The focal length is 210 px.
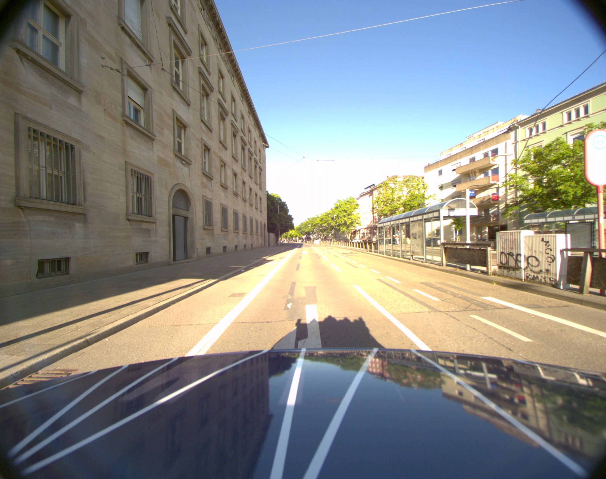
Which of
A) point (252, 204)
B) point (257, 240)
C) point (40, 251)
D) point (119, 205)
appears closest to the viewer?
point (40, 251)

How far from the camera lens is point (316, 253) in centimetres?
2280

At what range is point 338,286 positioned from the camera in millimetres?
7311

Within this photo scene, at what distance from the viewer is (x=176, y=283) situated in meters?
7.98

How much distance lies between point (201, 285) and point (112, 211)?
15.2 feet

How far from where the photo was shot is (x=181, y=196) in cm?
1326

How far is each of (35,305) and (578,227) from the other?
25.9 metres

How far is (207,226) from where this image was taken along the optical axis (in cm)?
1614

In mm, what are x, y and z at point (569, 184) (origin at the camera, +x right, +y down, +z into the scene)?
(22936, -4907, 18373)

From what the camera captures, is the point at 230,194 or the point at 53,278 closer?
the point at 53,278

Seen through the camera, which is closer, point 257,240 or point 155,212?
point 155,212

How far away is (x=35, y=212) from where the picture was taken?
580cm

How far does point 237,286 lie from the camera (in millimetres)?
7898

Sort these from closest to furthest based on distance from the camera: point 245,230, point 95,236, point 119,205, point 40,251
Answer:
point 40,251 < point 95,236 < point 119,205 < point 245,230

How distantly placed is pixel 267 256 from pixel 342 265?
30.0 feet

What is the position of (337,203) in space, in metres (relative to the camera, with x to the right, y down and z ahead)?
(10.53, -12.16, 67.19)

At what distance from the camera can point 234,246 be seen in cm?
2216

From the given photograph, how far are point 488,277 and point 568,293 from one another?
1.83 m

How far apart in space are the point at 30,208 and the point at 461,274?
13760 mm

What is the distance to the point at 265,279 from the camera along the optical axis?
30.1ft

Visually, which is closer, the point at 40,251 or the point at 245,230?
the point at 40,251

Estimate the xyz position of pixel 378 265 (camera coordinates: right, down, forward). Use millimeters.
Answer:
(4235, 1355, 12097)

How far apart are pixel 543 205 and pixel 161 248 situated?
3290cm
